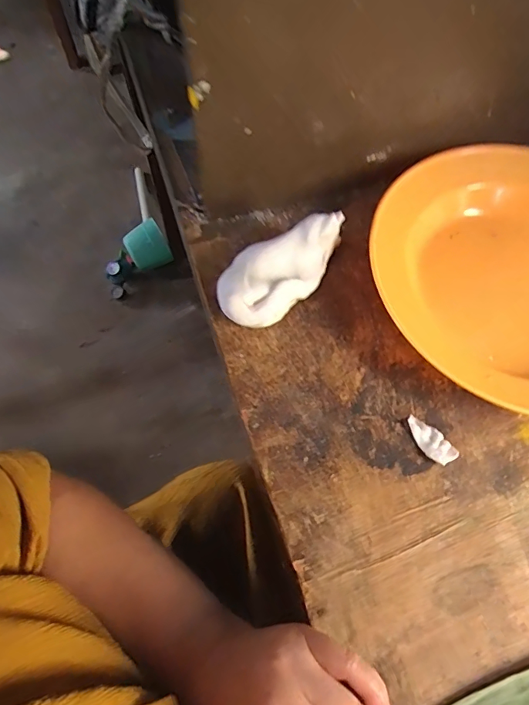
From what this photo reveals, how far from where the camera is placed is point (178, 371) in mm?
1101

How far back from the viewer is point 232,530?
1.745 feet

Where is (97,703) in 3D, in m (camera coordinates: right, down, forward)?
(-0.078, 0.163, 0.214)

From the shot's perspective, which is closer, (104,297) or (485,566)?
(485,566)

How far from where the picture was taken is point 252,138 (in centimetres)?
31.0

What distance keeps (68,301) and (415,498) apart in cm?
109.7

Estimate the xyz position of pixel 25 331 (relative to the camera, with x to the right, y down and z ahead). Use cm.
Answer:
(-58.7, -5.2, 112.7)

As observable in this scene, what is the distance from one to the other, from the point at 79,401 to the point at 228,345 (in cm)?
88.1

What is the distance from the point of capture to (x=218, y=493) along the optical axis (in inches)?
21.98

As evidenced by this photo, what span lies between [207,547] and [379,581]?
1.019 feet

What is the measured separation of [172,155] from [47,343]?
865mm

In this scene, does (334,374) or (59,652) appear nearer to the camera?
(59,652)

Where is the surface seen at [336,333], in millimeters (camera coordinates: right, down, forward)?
(52, -14, 329)

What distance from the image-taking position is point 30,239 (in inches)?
49.28

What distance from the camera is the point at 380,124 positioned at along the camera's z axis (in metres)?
0.337

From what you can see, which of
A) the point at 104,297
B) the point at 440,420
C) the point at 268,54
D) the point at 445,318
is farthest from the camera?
the point at 104,297

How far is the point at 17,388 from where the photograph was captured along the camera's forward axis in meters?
1.093

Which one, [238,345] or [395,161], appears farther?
[395,161]

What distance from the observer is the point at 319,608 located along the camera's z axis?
0.826 feet

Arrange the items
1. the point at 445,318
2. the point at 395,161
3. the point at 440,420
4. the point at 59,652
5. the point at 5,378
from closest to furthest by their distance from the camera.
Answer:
1. the point at 59,652
2. the point at 440,420
3. the point at 445,318
4. the point at 395,161
5. the point at 5,378

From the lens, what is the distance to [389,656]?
0.242m

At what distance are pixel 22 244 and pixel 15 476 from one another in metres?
1.067

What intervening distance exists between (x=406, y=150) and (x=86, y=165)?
126.0cm
